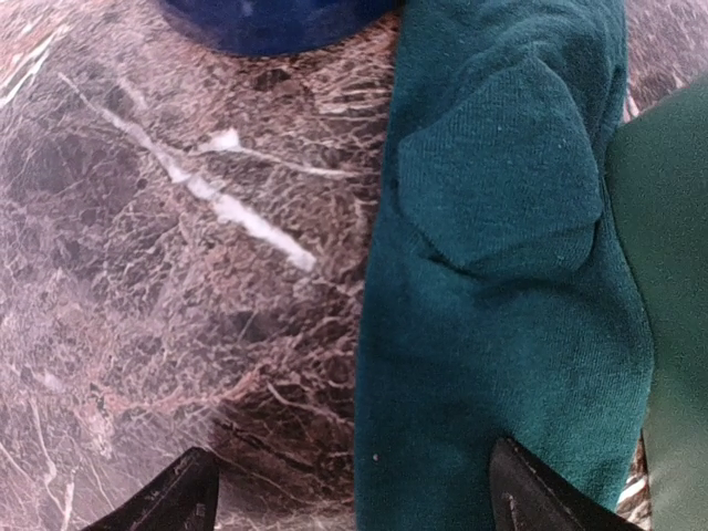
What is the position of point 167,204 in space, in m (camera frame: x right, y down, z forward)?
(-0.049, -0.017, 0.097)

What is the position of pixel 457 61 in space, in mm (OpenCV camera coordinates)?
(30, -56, 89)

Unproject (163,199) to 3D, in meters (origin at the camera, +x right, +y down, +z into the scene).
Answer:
(-0.050, -0.019, 0.097)

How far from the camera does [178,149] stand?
0.096 meters

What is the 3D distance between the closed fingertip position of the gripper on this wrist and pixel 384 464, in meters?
0.009

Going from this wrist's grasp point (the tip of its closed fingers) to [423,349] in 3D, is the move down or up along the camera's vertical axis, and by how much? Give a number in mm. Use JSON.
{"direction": "up", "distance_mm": 32}

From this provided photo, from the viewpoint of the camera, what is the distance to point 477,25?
0.293ft

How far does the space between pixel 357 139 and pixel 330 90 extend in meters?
0.016

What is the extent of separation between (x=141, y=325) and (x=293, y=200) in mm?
56

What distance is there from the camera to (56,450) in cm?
9.9

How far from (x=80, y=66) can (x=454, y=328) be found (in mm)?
145

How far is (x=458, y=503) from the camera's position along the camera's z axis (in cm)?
9.0

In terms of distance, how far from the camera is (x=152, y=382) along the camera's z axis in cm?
9.7

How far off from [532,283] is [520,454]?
4.2cm

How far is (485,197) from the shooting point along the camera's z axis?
0.275 feet

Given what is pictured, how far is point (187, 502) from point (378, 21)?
0.444 feet

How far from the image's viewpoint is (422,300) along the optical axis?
90 millimetres

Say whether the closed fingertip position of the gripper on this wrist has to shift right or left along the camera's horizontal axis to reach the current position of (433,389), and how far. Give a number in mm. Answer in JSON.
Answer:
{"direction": "right", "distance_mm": 20}

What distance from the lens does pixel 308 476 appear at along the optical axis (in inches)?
3.79

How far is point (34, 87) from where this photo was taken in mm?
98

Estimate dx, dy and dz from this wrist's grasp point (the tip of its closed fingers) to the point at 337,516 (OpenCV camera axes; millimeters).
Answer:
(-4, 22, 6)

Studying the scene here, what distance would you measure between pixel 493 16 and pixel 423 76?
3.2 centimetres
